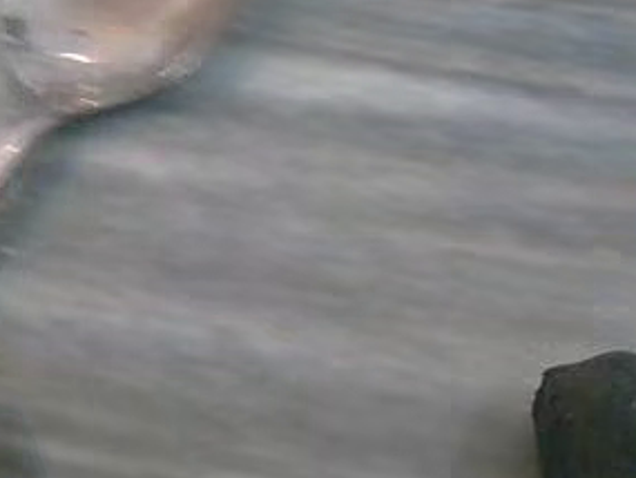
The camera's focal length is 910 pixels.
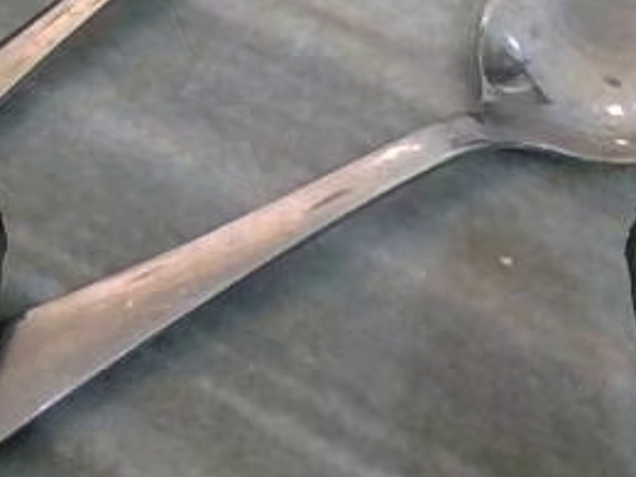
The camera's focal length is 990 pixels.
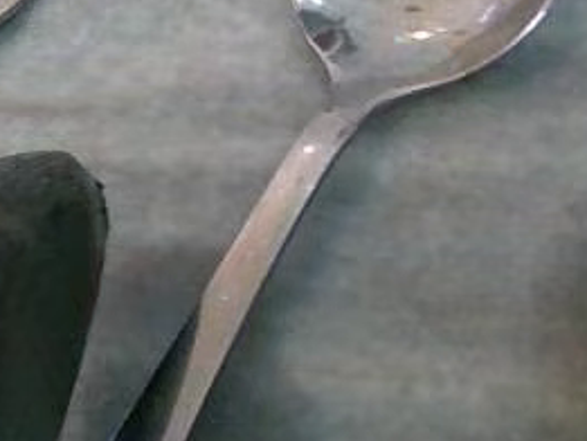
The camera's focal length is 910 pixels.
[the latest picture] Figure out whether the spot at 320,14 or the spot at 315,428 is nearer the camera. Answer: spot at 315,428
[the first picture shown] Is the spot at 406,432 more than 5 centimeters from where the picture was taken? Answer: yes
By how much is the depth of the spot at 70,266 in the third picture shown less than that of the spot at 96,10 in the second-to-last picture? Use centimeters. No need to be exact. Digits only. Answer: 3
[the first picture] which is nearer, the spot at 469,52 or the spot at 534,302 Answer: spot at 534,302
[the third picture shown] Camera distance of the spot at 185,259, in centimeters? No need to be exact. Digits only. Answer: 11
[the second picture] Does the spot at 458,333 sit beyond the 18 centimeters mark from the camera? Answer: no
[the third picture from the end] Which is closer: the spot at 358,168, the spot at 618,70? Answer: spot at 358,168
